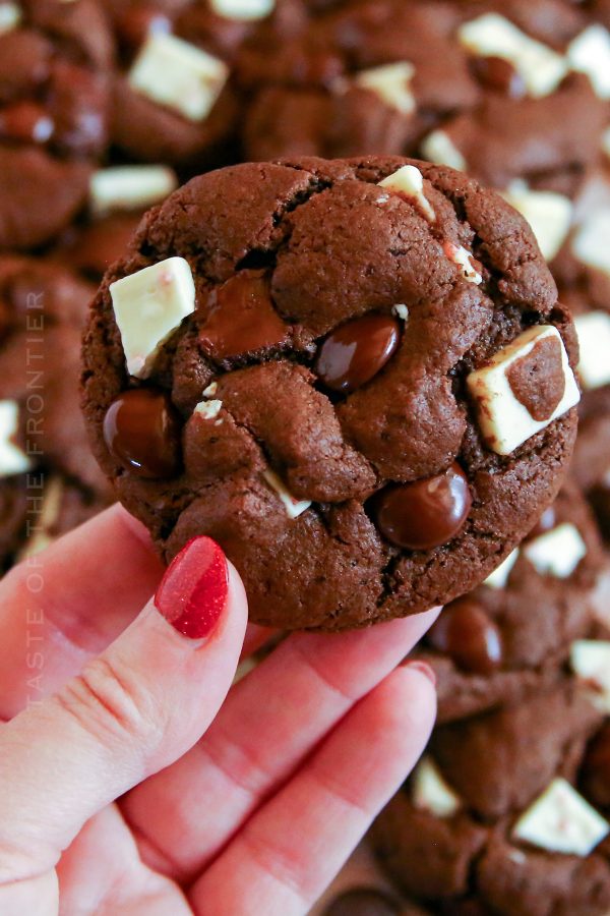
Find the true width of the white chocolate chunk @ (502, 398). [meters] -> 0.014 m
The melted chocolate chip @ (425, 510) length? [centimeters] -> 1.4 cm
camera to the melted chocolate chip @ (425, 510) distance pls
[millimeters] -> 182 mm
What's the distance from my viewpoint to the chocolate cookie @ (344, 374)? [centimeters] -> 17.9 cm
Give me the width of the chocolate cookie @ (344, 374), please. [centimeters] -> 7.0 cm
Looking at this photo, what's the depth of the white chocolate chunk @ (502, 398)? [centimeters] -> 18.1 cm
